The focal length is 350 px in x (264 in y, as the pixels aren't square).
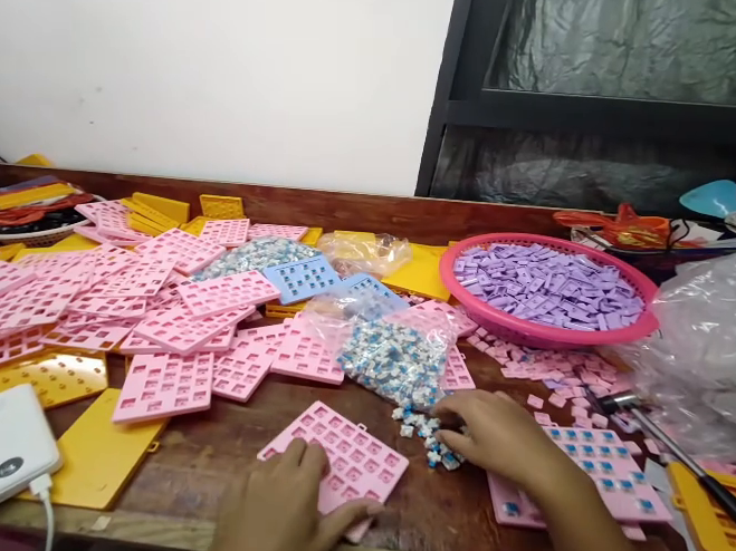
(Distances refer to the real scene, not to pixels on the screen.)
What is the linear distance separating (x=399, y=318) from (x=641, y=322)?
360 mm

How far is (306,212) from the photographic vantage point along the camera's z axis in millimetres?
867

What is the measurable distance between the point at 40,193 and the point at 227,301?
62.3 cm

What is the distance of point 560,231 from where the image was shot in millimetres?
859

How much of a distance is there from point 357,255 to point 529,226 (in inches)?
16.08

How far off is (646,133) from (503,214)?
1.405ft

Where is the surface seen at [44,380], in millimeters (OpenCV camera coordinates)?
(-434, 183, 508)

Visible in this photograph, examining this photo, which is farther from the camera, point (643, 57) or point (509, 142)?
point (509, 142)

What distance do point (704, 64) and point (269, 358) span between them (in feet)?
3.592

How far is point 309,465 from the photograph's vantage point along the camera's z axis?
15.29 inches

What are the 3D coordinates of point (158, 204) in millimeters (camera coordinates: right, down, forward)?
(-539, -241, 870)

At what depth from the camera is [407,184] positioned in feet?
3.244

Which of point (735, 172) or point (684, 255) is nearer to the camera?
point (684, 255)

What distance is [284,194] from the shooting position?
0.817 metres

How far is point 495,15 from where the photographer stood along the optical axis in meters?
0.553

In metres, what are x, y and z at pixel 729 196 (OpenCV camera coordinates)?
(0.780, -0.227, 0.751)

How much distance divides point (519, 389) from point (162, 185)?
3.102 ft

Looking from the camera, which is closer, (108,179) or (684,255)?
(684,255)

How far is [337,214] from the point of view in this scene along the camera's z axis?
861mm

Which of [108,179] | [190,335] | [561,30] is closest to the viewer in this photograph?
[190,335]

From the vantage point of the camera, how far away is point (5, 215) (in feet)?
2.327

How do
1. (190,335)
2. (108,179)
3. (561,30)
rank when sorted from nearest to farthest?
(190,335)
(561,30)
(108,179)

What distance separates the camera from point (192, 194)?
858 millimetres
